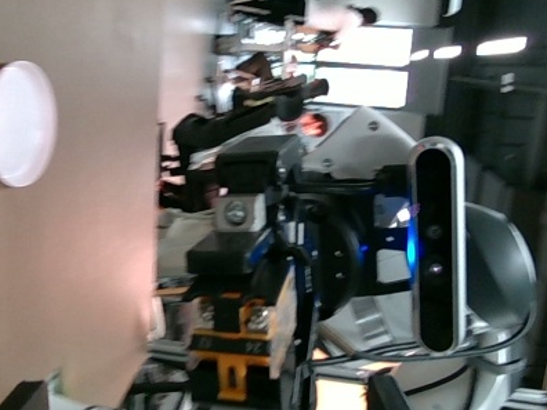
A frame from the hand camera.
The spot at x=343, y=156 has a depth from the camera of 31.5 cm.
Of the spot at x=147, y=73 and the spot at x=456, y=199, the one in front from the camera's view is the spot at x=456, y=199.
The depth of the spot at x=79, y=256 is 108.2 cm.
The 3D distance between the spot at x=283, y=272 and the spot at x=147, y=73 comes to 128.0 cm.
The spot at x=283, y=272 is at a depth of 21.6 cm.
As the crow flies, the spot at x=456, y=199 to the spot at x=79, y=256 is 97.5 cm.
